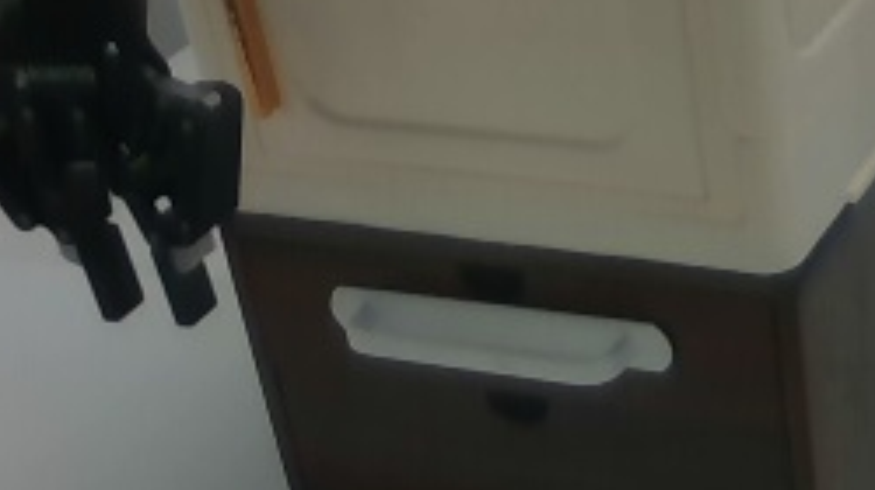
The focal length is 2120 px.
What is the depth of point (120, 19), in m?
0.803
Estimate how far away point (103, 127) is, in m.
0.823
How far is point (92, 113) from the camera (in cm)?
81.9
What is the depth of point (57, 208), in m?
0.865
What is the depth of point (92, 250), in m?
0.876
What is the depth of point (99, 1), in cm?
79.4
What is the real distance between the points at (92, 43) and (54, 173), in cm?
7.1
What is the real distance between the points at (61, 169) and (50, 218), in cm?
3.4
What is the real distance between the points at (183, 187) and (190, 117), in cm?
3.4
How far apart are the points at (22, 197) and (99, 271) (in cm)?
4.2
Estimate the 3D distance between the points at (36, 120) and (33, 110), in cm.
0.4
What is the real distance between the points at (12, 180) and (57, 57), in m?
0.092
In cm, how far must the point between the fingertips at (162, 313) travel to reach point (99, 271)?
3.1
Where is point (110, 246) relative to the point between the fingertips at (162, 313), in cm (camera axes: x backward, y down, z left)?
0.6, -2.7, 2.1
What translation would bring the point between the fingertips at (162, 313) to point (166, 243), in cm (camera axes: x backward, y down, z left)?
4.2, -2.6, -1.1
